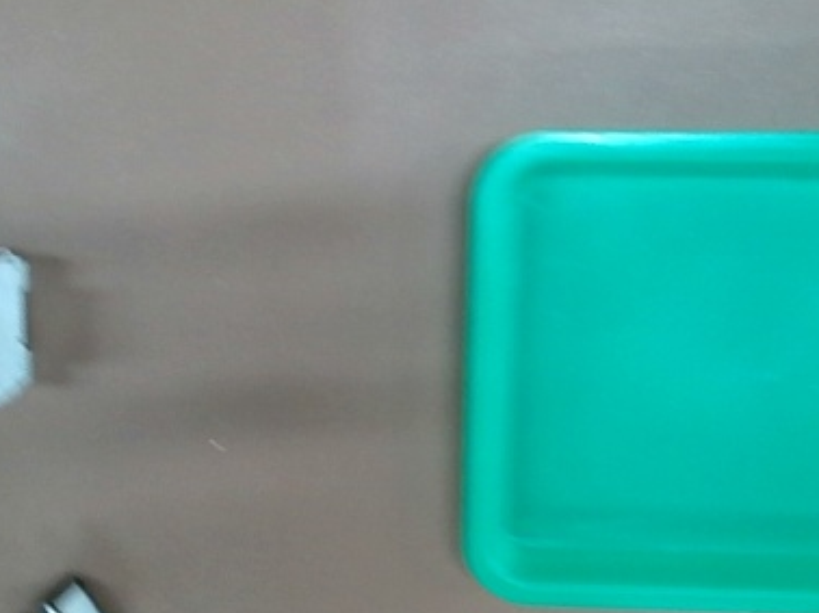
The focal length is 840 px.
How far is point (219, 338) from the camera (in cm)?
48.2
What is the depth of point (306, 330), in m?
0.476
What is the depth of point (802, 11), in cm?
41.6
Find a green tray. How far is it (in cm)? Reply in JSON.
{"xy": [774, 364], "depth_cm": 46.2}
